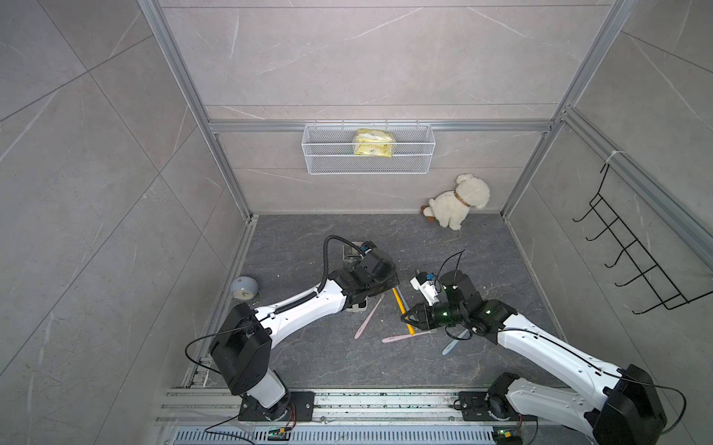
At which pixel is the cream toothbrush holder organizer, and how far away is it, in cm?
(354, 254), 108.0 cm
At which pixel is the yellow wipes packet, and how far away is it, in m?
(376, 142), 0.892 m
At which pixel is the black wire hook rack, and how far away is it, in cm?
(651, 276), 65.3 cm
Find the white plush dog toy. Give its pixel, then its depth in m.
(450, 208), 1.115 m
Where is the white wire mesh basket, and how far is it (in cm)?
(413, 151), 90.7 cm
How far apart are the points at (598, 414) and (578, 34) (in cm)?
93.9
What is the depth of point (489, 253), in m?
1.09
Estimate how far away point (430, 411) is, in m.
0.75
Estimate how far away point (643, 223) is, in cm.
67.2
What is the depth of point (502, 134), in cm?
97.6
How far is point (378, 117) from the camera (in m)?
0.93
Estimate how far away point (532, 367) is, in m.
0.82
